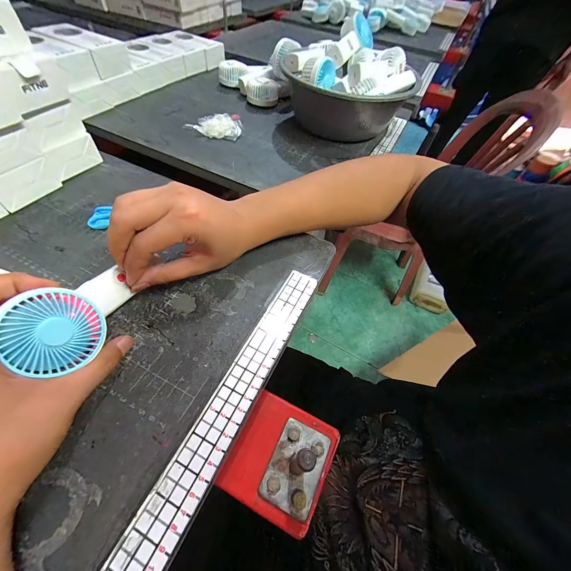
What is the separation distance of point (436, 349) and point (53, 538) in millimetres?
843

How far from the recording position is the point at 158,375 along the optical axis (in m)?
0.223

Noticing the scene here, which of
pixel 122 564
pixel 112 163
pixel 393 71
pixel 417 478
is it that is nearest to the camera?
pixel 122 564

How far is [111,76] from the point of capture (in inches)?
18.39

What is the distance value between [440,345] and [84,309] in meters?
0.855

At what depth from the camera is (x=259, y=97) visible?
1.712 feet

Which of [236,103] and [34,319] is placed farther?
[236,103]

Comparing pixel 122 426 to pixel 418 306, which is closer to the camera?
pixel 122 426

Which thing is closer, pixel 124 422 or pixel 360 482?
pixel 124 422

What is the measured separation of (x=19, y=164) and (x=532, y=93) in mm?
1196

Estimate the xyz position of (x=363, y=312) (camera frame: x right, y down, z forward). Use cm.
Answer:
(37.0, 12.7, 123.6)

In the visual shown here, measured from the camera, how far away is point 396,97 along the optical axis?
40.2 cm

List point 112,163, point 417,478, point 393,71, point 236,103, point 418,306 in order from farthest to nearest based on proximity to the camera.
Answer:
point 418,306 → point 236,103 → point 393,71 → point 112,163 → point 417,478

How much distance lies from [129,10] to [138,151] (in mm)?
825

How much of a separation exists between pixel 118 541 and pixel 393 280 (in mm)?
1384

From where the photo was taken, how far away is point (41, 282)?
0.189m

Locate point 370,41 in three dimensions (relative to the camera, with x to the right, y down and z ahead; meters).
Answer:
(0.159, -0.457, 0.487)

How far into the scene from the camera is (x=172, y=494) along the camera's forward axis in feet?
0.585

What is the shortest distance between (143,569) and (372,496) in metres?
0.221

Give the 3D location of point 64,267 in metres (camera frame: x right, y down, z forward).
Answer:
(-0.237, -0.020, 0.279)

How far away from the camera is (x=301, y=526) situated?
190mm

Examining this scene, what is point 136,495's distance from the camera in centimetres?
17.6

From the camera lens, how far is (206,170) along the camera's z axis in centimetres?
40.1
